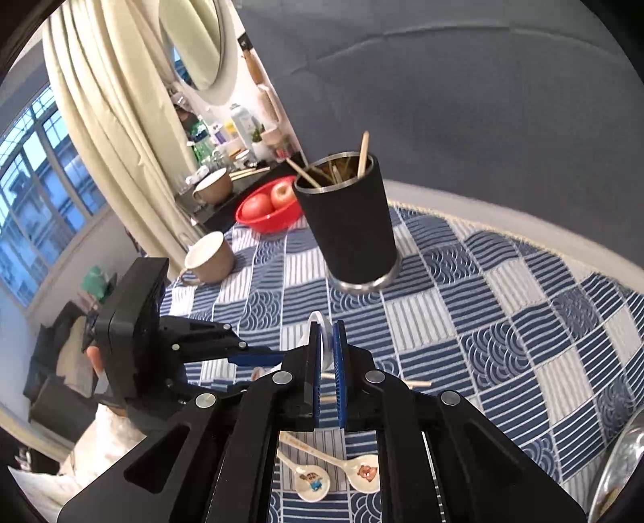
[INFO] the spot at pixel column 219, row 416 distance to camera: 2.3 inches
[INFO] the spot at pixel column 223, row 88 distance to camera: 26.3 inches
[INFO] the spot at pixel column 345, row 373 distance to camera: 3.2 inches
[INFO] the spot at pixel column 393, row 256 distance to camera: 13.2 inches
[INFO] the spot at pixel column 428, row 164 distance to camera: 16.1 inches
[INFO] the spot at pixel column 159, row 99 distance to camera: 30.2 inches
